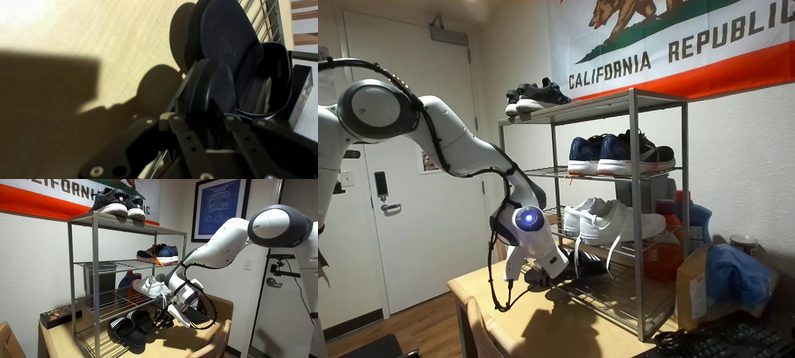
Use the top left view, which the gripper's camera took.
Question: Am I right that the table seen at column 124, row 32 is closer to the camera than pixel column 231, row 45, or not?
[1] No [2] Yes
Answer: 2

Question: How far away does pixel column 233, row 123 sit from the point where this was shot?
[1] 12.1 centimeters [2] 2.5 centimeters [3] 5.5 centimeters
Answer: 1

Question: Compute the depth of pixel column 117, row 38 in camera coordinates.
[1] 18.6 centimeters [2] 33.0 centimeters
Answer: 1

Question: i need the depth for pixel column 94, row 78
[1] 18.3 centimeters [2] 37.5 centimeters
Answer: 1

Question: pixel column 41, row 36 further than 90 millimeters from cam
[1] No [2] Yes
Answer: 2

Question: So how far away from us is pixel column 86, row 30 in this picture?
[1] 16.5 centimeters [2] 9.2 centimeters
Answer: 1

